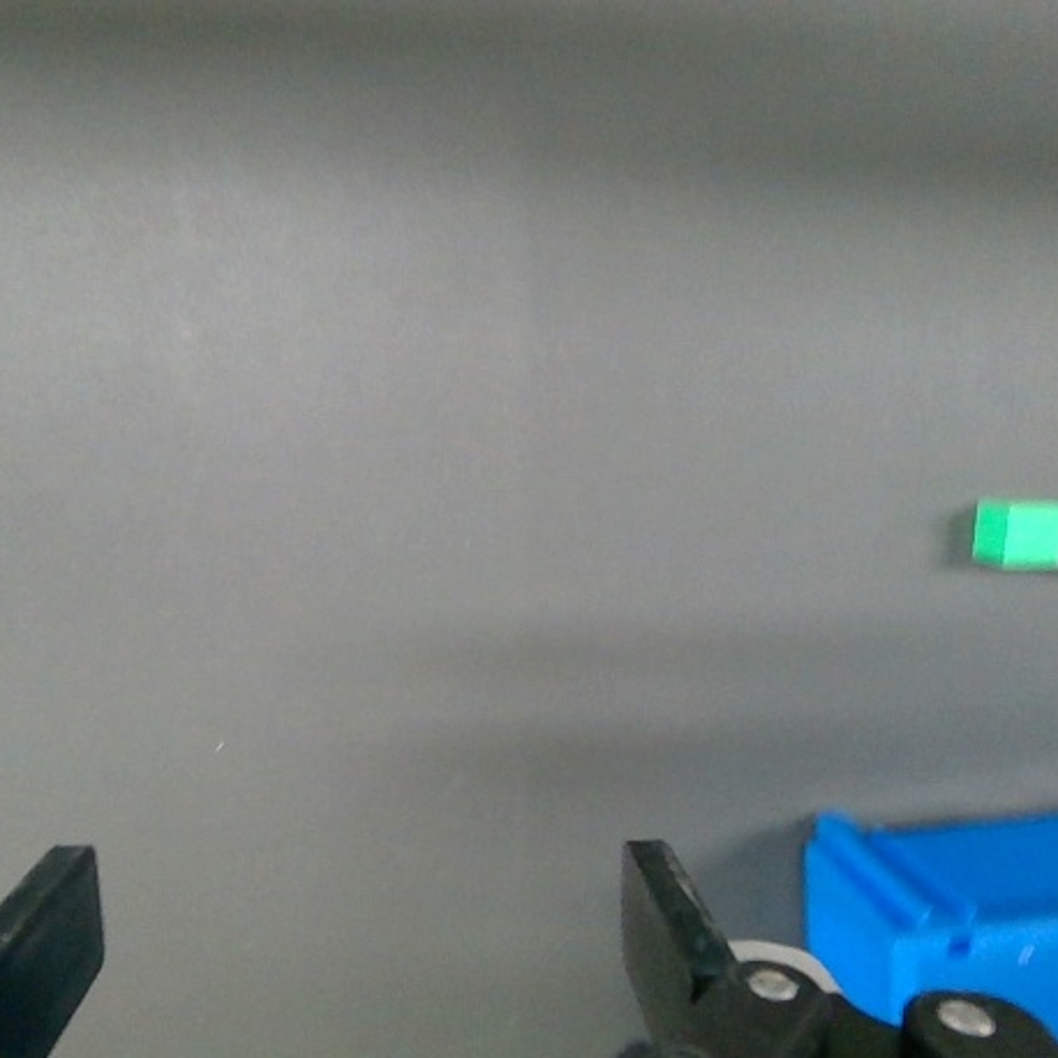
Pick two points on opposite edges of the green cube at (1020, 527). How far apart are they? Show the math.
Physical span ≈ 4.2 cm
Edges: (1019, 570), (1021, 503)
Apparent span = √((1021 − 1019)² + (570 − 503)²) = 67 px
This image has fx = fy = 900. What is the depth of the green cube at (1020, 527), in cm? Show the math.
Distance = focal length × physical span ÷ apparent span = 900 × 4.2 ÷ 67 = 56.4 cm
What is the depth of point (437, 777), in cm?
59.8
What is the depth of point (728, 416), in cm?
56.9
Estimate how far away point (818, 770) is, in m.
0.60
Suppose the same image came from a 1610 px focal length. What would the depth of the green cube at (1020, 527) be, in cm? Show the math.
Distance = focal length × physical span ÷ apparent span = 1610 × 4.2 ÷ 67 = 100.9 cm
